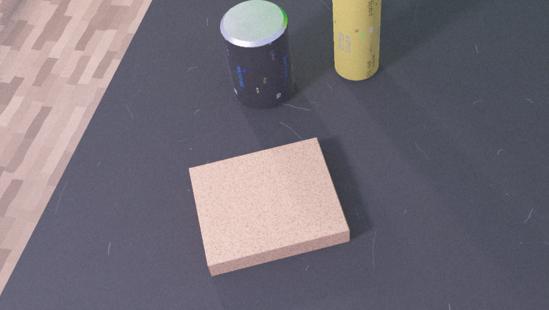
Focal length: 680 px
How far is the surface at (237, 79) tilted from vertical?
0°
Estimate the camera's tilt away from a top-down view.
37°
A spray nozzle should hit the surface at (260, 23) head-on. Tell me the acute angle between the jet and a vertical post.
0°
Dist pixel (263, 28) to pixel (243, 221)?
0.208 m
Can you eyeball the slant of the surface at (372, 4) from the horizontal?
90°
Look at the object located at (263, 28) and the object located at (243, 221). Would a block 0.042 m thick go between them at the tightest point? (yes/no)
Yes
